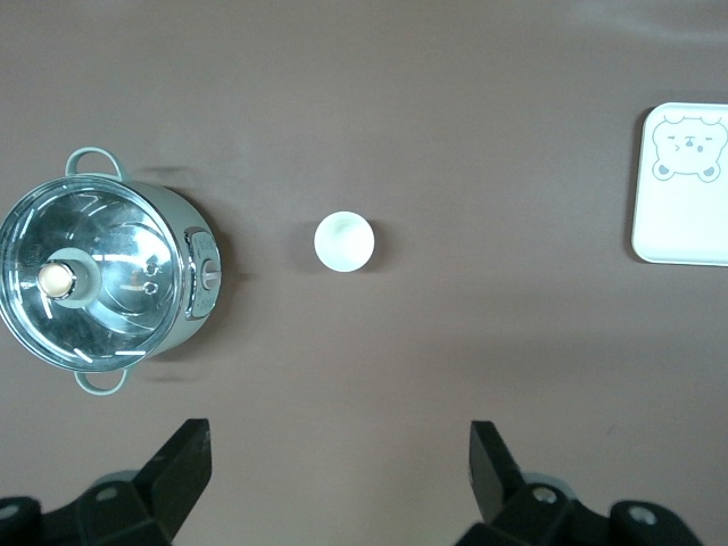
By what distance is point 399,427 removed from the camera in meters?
0.67

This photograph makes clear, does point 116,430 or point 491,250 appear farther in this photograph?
point 116,430

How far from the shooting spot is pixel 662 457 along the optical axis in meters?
0.65

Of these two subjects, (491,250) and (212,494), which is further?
(212,494)

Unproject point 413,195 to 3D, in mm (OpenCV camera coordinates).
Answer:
(66, -120, 638)

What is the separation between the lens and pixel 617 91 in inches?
24.11

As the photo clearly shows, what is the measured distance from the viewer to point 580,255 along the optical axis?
0.63 meters

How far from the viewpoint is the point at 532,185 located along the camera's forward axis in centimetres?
62.8

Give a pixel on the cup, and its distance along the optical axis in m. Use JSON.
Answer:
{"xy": [342, 242], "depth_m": 0.581}

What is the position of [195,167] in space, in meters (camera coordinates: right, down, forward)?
(-0.255, -0.163, 0.648)

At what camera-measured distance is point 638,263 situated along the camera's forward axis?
2.068ft

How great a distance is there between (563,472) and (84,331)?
0.71 meters

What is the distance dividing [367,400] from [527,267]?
30.7 cm

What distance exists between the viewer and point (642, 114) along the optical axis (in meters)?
0.61

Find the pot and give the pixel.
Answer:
(104,284)

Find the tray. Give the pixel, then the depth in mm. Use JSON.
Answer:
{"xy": [683, 188], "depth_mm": 612}

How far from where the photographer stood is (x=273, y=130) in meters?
0.64

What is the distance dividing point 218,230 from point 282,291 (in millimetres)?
132

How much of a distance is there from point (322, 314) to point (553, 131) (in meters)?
0.42
